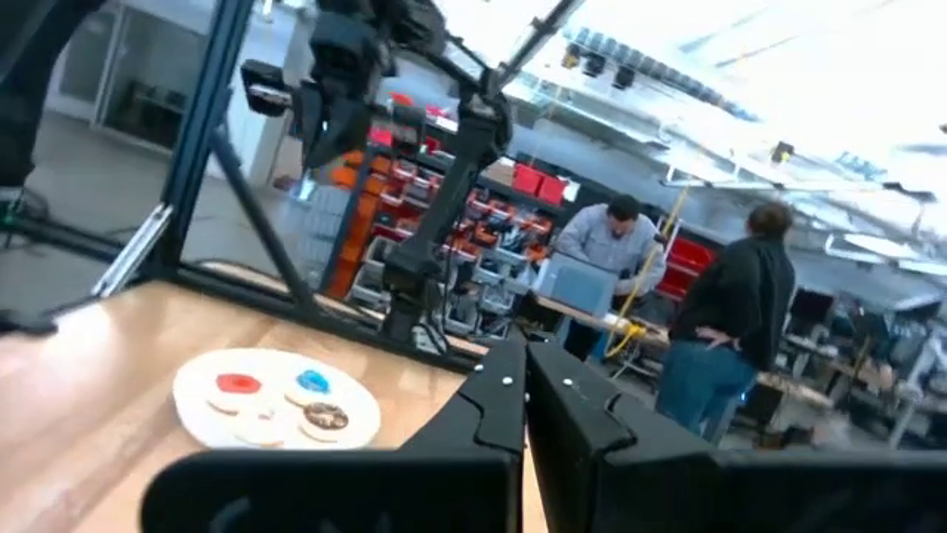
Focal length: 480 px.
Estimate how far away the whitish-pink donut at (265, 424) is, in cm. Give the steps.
Actual span: about 4.1 cm
Opposite edges: (234, 428), (284, 428)
Span in the image = 284 - 234 = 50 px
Depth = focal length * actual span / span in the image = 480 * 4.1 / 50 = 39.4 cm
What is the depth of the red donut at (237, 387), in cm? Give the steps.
Actual span: about 4.0 cm
Opposite edges: (216, 383), (259, 383)
Span in the image = 259 - 216 = 43 px
Depth = focal length * actual span / span in the image = 480 * 4.0 / 43 = 44.7 cm
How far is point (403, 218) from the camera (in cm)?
235.3
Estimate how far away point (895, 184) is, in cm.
401.5
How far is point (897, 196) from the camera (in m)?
4.085
